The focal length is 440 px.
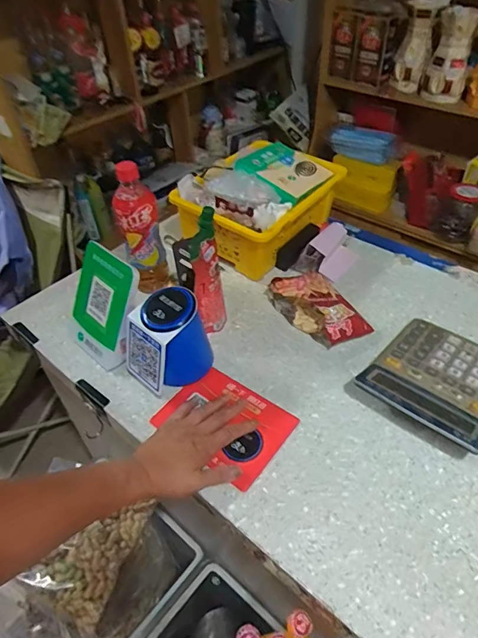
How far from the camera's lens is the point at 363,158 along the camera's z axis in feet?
4.841

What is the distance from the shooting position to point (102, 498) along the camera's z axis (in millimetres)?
421

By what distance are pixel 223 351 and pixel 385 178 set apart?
1116 millimetres

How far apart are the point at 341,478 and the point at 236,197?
464 millimetres

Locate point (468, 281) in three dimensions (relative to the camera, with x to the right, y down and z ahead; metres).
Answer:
(0.400, -0.065, 0.761)

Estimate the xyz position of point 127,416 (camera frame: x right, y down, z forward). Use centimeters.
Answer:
(-15.1, 13.2, 59.1)

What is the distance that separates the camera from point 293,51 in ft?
5.879

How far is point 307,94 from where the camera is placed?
187.9 cm

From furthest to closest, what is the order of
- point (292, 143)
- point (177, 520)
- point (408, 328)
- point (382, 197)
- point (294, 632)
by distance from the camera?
point (292, 143), point (382, 197), point (177, 520), point (408, 328), point (294, 632)

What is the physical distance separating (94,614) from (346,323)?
59.4 centimetres

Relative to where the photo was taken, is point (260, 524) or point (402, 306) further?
point (402, 306)

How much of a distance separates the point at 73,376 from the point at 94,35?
1167mm

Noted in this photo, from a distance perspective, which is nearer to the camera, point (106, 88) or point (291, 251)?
point (291, 251)

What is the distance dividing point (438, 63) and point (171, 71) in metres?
0.823

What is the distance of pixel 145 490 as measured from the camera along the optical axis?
0.462 metres

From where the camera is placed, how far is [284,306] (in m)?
0.729

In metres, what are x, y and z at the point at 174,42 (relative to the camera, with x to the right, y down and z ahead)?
(-0.205, -0.884, 1.396)

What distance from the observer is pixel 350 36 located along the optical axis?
1.401m

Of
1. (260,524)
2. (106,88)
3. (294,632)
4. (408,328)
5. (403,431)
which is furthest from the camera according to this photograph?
(106,88)

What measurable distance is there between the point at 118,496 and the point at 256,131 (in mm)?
1821

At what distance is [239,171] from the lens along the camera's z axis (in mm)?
759

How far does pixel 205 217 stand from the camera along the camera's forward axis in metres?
0.573

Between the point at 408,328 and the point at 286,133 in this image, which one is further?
the point at 286,133
